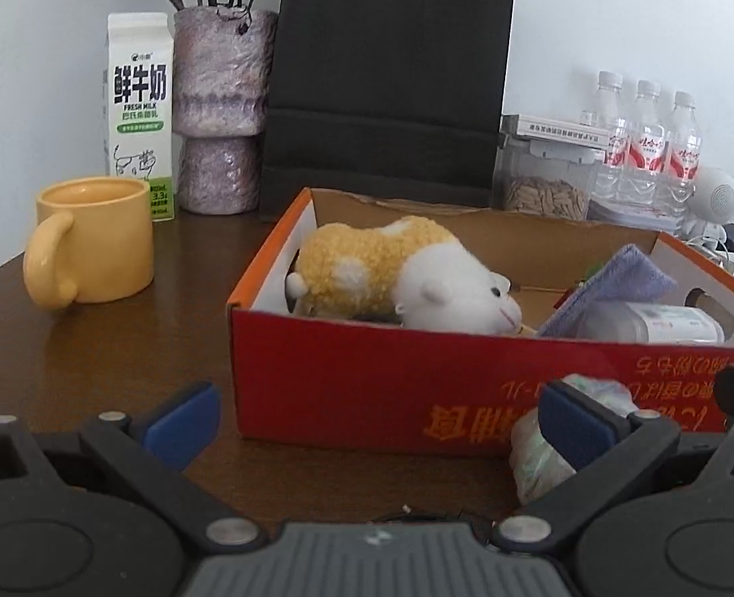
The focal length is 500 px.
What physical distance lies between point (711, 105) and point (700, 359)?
1.982 feet

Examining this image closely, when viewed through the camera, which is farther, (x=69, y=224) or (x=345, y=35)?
(x=345, y=35)

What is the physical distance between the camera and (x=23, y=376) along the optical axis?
244mm

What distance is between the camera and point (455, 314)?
23.9cm

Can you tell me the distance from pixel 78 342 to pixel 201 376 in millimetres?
94

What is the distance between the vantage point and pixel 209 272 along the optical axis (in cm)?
41.4

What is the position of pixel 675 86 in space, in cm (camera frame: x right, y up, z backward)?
(44.4, 29.8, -57.1)

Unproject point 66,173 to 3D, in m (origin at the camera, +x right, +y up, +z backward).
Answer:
(-0.466, 0.185, -0.654)

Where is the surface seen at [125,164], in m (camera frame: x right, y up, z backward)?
(-0.260, 0.139, -0.477)

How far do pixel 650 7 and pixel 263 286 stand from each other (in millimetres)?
664

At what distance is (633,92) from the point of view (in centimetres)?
56.5

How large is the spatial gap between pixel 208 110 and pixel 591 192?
1.565 ft

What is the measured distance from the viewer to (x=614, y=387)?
0.641ft

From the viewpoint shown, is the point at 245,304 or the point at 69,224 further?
the point at 69,224

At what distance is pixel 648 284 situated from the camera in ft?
0.77

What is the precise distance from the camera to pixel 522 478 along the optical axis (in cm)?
18.7

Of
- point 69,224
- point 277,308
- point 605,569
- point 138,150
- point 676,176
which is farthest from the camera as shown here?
point 676,176

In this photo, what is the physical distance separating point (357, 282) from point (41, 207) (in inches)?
9.44

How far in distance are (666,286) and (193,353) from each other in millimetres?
284

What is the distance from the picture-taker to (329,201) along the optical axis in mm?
407

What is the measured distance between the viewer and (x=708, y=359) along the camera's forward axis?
0.20 m

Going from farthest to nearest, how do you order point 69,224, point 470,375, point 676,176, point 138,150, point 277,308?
point 676,176 → point 138,150 → point 69,224 → point 277,308 → point 470,375

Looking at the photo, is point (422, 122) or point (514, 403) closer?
point (514, 403)
